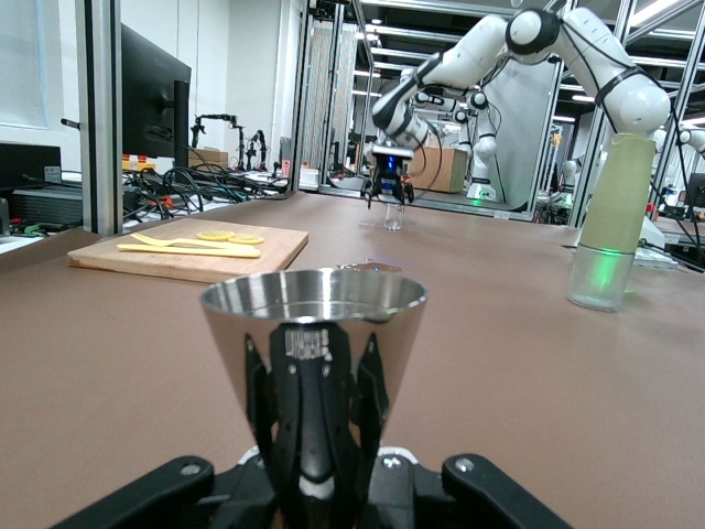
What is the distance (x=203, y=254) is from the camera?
1.809 feet

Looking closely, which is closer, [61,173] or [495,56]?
[61,173]

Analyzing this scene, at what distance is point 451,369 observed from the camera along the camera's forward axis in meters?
0.360

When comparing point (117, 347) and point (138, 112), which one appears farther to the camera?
point (138, 112)

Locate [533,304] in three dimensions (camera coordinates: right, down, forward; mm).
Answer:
(242, 49, 581)

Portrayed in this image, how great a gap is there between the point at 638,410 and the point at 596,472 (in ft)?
0.362

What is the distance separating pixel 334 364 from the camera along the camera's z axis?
0.076 meters

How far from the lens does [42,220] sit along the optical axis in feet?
2.172

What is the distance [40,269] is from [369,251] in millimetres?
494

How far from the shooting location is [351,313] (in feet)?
0.413

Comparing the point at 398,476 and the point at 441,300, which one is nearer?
the point at 398,476

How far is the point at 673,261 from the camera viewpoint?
3.263ft

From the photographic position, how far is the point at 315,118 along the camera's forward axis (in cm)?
226.0

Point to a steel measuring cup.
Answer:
[314, 332]

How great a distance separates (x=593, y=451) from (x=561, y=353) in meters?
0.163

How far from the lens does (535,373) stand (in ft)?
1.222

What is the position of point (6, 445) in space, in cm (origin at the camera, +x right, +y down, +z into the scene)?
(-17.8, 9.0, 21.6)

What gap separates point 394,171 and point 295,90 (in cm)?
87.2
